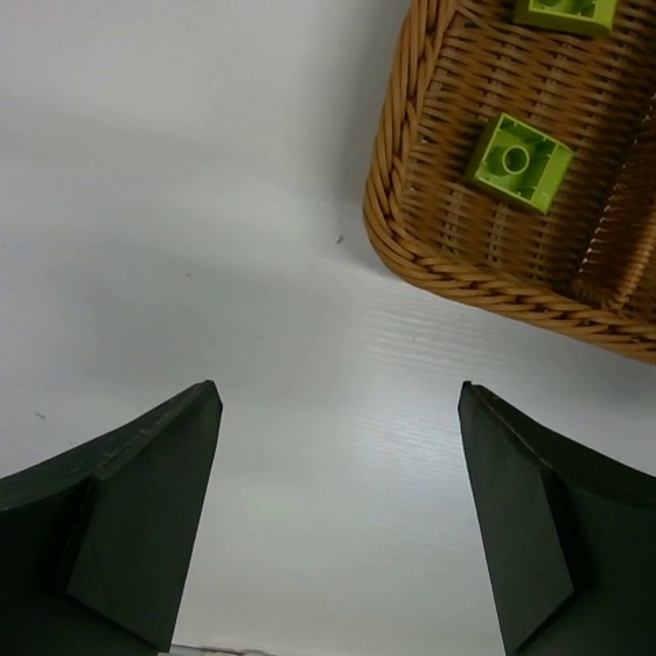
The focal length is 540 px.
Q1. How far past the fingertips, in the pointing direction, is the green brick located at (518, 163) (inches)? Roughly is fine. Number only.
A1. 6

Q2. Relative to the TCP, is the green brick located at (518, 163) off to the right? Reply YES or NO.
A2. YES

